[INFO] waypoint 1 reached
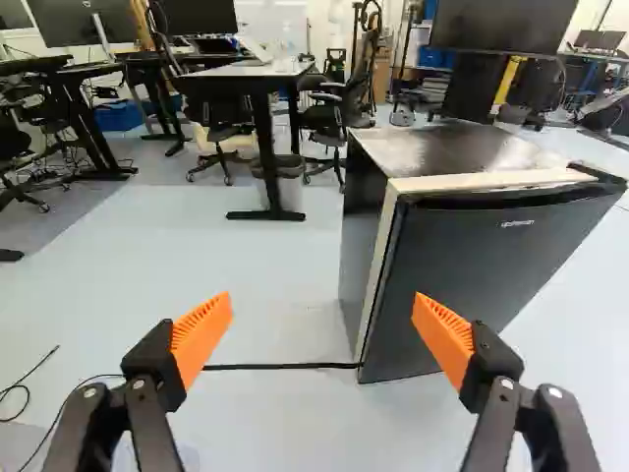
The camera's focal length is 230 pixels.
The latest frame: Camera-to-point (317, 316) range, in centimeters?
112.4 cm
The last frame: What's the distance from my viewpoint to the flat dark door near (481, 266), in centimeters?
52.0 cm
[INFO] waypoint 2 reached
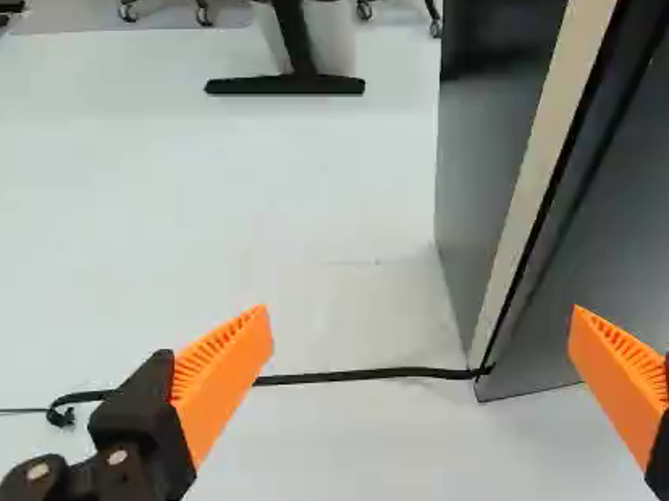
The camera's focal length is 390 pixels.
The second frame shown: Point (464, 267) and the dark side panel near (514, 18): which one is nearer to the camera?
the dark side panel near (514, 18)
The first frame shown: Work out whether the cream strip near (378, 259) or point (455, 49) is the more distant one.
point (455, 49)
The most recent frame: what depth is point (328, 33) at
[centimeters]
131.2 cm
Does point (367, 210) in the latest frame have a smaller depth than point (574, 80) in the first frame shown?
yes
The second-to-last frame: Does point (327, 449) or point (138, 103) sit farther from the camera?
point (138, 103)
